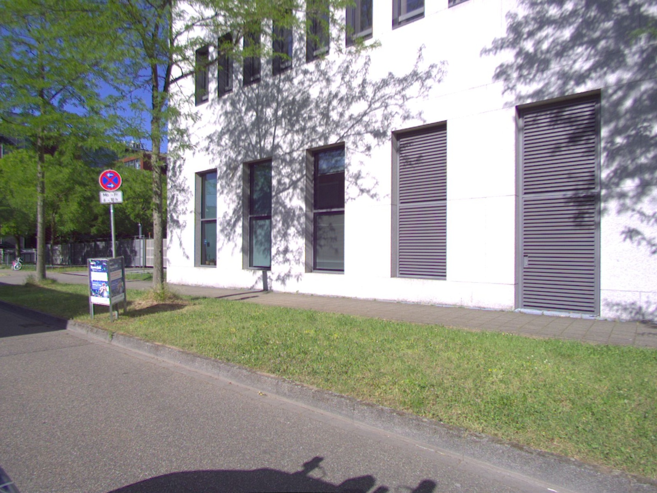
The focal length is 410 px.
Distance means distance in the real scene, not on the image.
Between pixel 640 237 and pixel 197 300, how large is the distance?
32.6 ft

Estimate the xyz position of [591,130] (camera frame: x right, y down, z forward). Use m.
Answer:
(5.24, -2.25, 8.66)

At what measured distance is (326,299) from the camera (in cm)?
1151

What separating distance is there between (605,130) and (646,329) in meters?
3.69

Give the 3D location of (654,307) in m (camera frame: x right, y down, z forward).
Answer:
(5.79, 1.06, 7.81)

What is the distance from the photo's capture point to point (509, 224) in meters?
9.25

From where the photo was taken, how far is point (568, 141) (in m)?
8.85

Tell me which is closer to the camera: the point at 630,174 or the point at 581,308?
the point at 630,174

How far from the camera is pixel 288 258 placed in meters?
13.2

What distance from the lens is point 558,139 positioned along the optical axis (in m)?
8.99

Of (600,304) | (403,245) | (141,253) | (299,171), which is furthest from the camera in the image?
(141,253)

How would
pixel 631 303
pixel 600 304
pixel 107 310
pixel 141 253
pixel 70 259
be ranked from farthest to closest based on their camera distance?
pixel 70 259 > pixel 141 253 > pixel 107 310 > pixel 600 304 > pixel 631 303

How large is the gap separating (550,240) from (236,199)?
32.9 ft

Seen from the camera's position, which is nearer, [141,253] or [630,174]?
[630,174]

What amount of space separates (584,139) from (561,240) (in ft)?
6.60

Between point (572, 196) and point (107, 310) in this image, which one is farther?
point (107, 310)

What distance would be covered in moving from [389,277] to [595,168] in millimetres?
4982

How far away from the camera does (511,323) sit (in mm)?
7627

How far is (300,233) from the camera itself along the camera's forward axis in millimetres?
12888

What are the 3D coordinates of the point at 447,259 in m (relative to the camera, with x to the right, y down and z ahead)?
(2.92, 0.30, 10.41)

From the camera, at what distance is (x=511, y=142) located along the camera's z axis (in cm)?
927

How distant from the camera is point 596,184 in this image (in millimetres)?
8593

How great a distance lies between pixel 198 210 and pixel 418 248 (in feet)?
31.9
